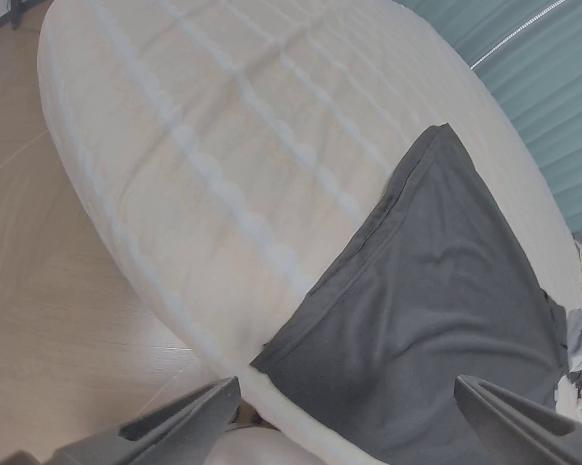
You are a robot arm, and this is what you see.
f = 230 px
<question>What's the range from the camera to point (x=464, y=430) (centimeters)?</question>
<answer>13.9</answer>
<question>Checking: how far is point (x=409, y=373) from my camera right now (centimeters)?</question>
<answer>14.8</answer>
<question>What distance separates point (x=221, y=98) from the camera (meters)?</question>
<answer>0.194</answer>
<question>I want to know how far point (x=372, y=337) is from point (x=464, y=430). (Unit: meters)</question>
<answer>0.162</answer>
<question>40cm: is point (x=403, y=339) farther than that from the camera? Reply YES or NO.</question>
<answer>NO</answer>
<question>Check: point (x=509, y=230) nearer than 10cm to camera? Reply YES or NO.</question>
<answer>NO</answer>
